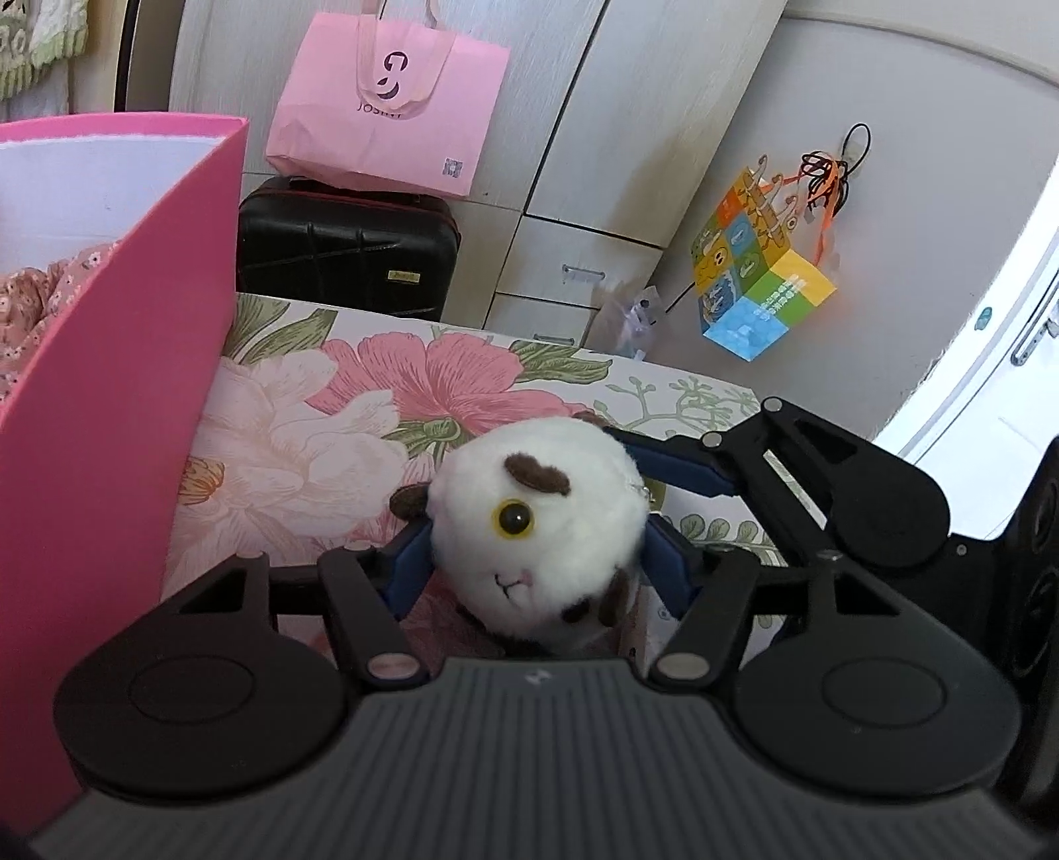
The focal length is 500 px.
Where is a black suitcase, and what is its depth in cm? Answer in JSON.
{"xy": [345, 245], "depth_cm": 63.1}
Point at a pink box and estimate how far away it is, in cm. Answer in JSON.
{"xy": [126, 371], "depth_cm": 9.6}
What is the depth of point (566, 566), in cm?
12.3
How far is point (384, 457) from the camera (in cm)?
20.8
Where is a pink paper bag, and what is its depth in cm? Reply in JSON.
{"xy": [391, 100], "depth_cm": 59.0}
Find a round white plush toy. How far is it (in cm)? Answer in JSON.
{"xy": [537, 536], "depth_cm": 12.6}
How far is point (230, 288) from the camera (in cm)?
20.7
